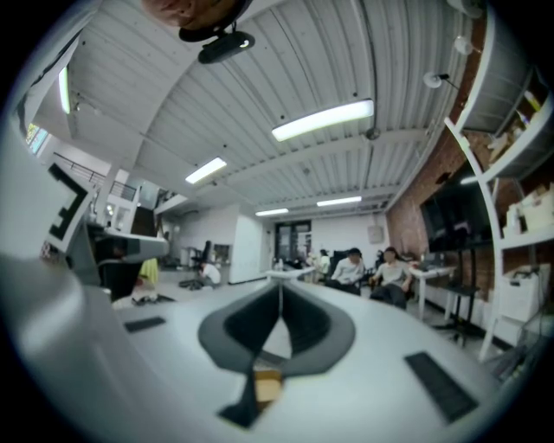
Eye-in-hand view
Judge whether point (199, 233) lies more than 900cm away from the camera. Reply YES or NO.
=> NO
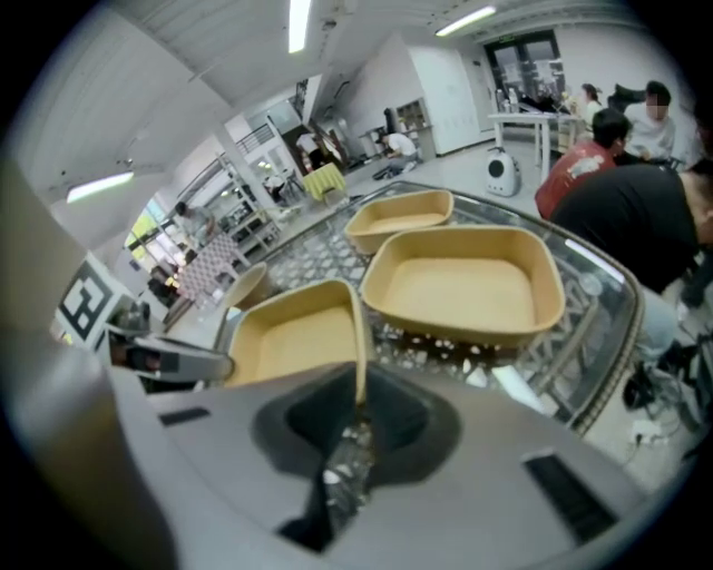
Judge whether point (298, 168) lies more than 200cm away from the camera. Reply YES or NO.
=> YES
